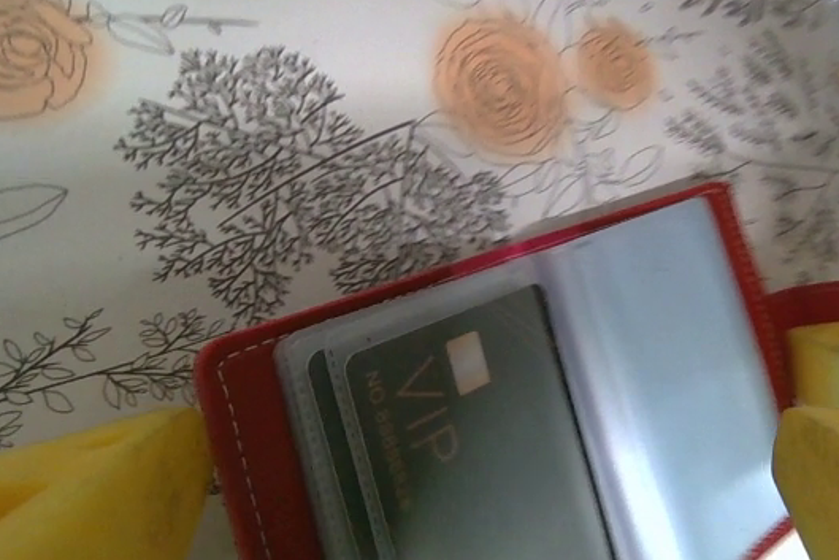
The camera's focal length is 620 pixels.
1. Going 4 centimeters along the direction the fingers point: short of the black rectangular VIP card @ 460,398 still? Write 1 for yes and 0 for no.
0
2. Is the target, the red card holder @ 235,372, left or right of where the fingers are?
left
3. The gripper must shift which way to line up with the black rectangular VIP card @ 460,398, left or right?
left
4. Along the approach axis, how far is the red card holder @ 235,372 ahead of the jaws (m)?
approximately 0.015 meters
